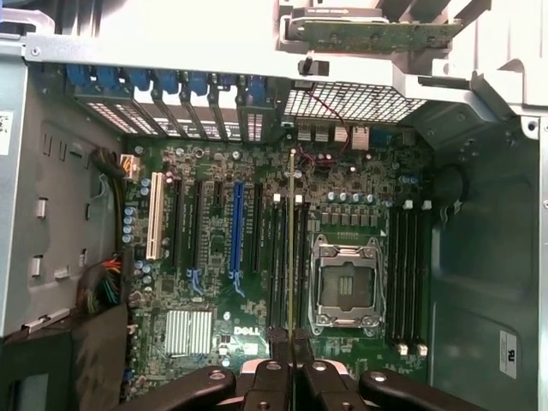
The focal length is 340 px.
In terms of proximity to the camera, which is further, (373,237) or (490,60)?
(490,60)

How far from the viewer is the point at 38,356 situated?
207mm

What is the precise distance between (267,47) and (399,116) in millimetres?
170

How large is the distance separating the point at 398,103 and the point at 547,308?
0.18m

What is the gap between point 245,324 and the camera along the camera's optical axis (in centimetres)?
34.5

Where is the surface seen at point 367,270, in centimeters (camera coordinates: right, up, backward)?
(9.9, -6.4, -35.3)

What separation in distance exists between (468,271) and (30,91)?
1.193ft

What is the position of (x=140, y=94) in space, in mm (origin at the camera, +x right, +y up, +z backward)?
(-96, 84, -244)

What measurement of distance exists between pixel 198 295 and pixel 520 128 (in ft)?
1.00

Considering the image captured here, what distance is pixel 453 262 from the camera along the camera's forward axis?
326mm

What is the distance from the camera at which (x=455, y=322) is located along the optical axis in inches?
12.35

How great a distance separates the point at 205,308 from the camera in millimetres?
343

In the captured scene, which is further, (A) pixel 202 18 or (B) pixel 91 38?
(A) pixel 202 18

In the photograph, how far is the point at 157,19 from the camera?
0.37 m

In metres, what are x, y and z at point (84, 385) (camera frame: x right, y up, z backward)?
(-0.136, -0.127, -0.240)

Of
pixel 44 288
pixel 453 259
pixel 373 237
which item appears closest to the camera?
pixel 44 288

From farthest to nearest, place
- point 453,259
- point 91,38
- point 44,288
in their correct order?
point 453,259
point 44,288
point 91,38

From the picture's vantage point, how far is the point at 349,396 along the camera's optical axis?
90 millimetres

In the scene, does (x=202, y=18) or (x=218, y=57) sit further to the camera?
(x=202, y=18)

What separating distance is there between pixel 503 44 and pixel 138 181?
45.2cm

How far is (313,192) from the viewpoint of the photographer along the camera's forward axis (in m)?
0.36

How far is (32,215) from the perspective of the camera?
215 mm

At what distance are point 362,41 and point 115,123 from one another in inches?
9.90
